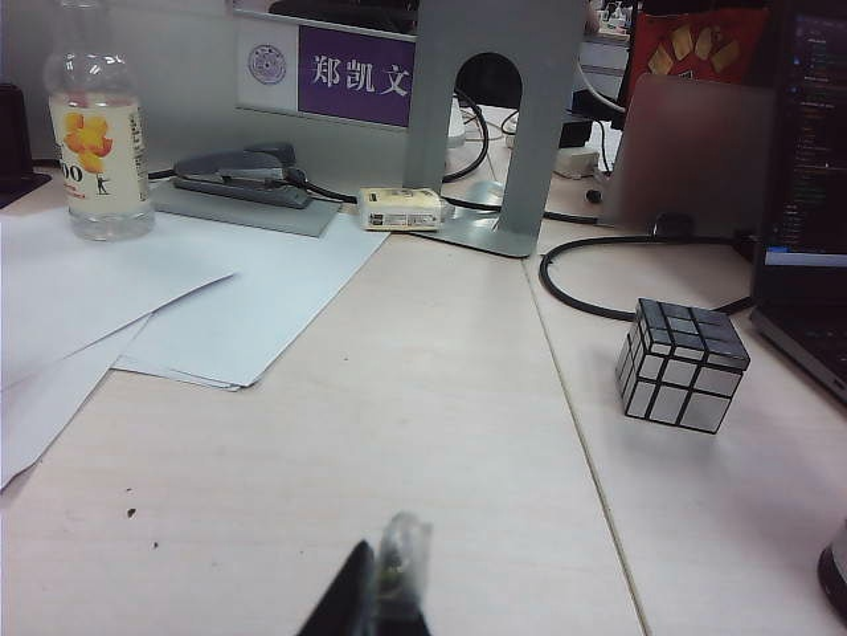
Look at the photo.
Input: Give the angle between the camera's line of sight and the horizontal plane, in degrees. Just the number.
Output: 30
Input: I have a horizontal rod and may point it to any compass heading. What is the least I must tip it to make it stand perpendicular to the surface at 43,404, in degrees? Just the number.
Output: 89
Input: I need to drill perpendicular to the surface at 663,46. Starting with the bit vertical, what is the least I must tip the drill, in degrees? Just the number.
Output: 83
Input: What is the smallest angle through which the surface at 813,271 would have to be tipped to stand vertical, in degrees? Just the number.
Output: 24
